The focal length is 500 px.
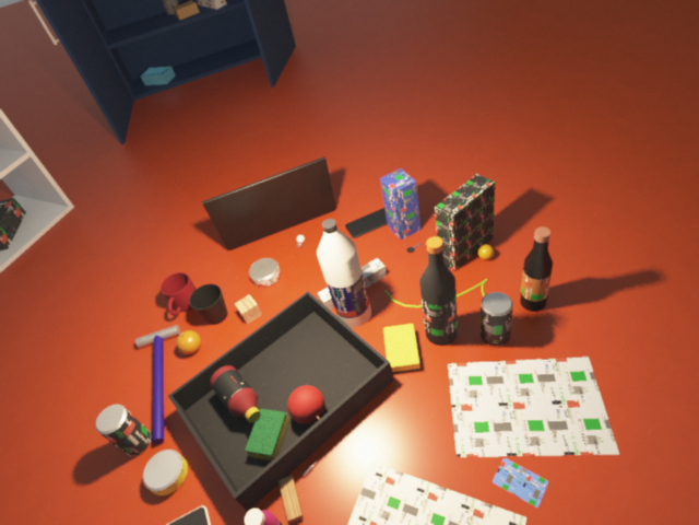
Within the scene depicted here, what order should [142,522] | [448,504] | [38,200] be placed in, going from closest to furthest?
[448,504]
[142,522]
[38,200]

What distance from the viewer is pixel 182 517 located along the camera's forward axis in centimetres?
98.0

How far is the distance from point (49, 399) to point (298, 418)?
68.3cm

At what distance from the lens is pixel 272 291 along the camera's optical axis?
1365 millimetres

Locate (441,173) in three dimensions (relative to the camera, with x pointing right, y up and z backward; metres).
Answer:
(0.295, 0.284, -1.586)

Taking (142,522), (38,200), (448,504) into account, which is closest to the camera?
(448,504)

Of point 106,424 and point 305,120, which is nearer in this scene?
point 106,424

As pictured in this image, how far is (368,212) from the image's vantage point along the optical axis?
4.982 ft

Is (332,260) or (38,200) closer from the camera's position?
(332,260)

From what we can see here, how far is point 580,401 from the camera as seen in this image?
1.004 metres

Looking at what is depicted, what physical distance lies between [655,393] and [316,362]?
71.5cm

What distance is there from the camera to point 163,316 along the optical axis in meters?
1.374

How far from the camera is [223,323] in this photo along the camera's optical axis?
4.325ft

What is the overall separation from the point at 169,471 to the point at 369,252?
0.733m

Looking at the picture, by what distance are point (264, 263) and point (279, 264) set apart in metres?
0.051

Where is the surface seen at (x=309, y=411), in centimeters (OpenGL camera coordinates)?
(-8.2, -30.8, -102.5)

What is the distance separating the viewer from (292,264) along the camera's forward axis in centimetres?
142.5

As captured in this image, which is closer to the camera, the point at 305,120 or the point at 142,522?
the point at 142,522

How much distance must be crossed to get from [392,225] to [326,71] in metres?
1.127

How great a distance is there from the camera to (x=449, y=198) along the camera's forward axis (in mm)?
1202

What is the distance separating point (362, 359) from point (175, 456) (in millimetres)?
450

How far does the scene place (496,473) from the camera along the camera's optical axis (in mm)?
940

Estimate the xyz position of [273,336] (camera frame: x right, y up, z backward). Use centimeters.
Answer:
(-18.8, -18.2, -122.9)
